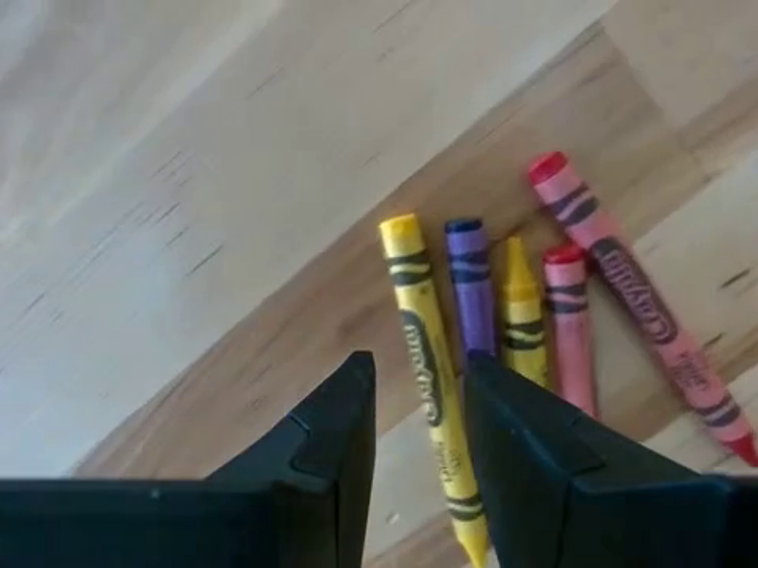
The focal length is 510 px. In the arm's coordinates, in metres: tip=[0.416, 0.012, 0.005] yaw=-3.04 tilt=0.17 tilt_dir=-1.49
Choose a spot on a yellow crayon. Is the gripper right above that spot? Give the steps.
Yellow crayon: pixel (411, 316)
Spot straight below the gripper: (420, 365)
Offset right in the image ≈ -0.003 m
Offset up in the image ≈ 0.011 m
Image right, in the arm's axes = (cos(yaw), sin(yaw)) = (cos(-3.04), sin(-3.04)) = (-0.995, -0.101)
Image up, in the arm's axes = (-sin(yaw), cos(yaw)) = (0.101, -0.995)
Move = offset right × image right + offset up × image up = -0.003 × (-0.995, -0.101) + 0.011 × (0.101, -0.995) = (0.004, -0.011) m
Target = tip + move = (0.416, 0.012) + (0.004, -0.011) = (0.420, 0.001) m
Length of the move = √(0.004² + (-0.011)²) = 0.012 m
Lined up (within 0.02 m)? 0.012 < 0.02, so yes
